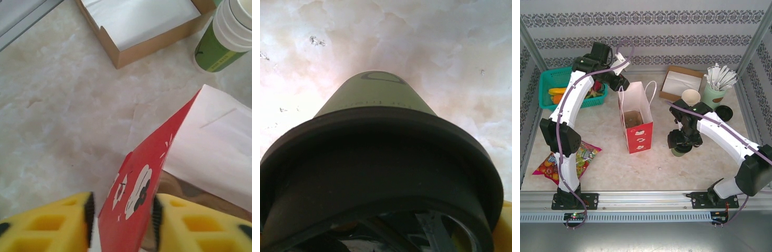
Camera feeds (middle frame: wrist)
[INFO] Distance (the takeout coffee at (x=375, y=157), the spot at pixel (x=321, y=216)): 2.1 cm
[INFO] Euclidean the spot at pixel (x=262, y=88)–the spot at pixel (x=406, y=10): 15.1 cm
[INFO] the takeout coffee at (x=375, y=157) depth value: 5.9 cm
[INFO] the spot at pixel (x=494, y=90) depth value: 19.9 cm
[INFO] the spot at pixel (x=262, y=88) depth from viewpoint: 19.5 cm
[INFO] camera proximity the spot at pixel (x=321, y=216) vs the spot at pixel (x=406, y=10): the spot at pixel (x=321, y=216)
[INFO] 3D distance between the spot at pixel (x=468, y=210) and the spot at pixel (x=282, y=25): 19.5 cm
